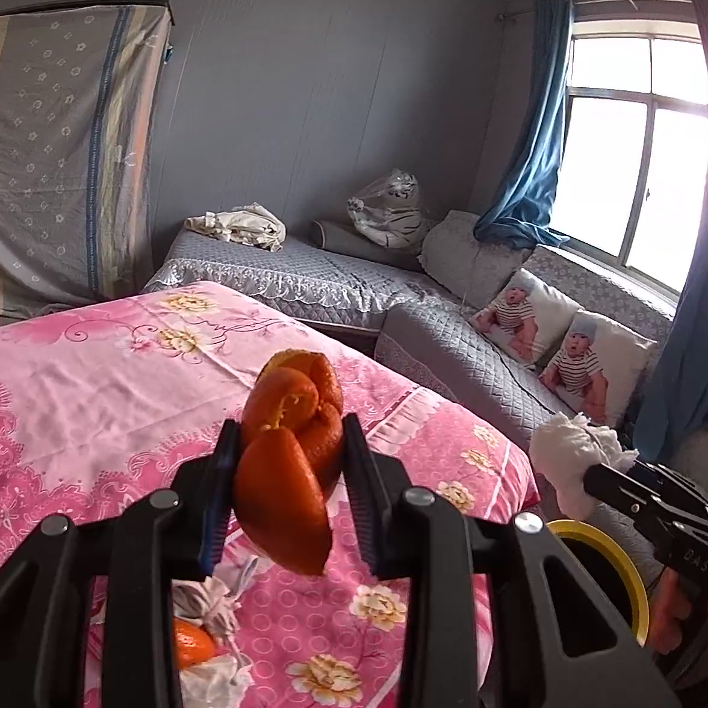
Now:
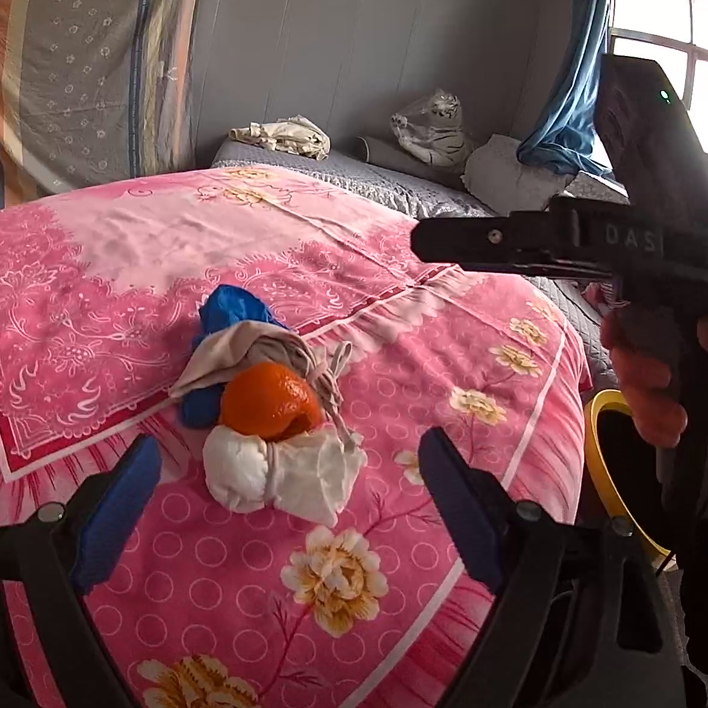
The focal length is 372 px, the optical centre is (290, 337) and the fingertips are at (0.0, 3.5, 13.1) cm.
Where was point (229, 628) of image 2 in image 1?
out of view
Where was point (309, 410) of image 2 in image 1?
[201, 652]
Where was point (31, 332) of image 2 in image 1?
out of view
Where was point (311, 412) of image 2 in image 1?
[203, 653]
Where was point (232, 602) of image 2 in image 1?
out of view
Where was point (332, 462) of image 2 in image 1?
[220, 691]
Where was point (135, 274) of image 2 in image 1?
[63, 465]
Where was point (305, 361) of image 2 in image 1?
[200, 606]
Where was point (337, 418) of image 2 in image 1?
[231, 645]
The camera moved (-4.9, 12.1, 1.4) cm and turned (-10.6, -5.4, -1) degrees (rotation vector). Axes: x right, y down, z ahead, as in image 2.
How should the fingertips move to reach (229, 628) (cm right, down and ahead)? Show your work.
Match in image 1: out of view, so can't triangulate
Depth ≈ 11.4 cm
Right of the camera ≈ -2.5 cm
Down from the camera ≈ 11.7 cm
Offset = (right, down, depth) − fingertips = (-2.5, 11.7, 11.4) − (0.0, 3.5, 13.1) = (-2.5, 8.2, -1.7) cm
If I closed now, would that point be between the fingertips? no
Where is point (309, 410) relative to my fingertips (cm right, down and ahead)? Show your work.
Match in image 1: (201, 652)
Lens distortion: too large to triangulate
Depth ≈ 18.0 cm
Right of the camera = (x − centre x) × depth / focal length = (309 − 290) × 18.0 / 372 = 0.9 cm
Down from the camera = (y − centre y) × depth / focal length = (410 − 337) × 18.0 / 372 = 3.5 cm
Offset = (right, down, depth) − fingertips = (0.9, 3.5, 18.0) − (0.0, 3.5, 13.1) = (0.9, 0.0, 4.9) cm
If I closed now, would that point be between the fingertips? no
